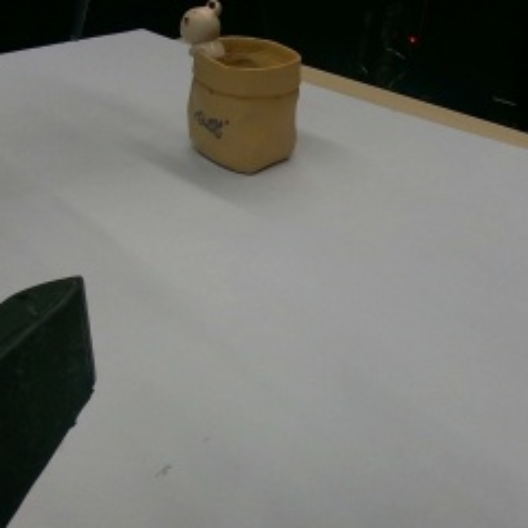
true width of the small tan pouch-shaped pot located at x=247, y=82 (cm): 7.6
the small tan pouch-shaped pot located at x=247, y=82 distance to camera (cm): 31.1
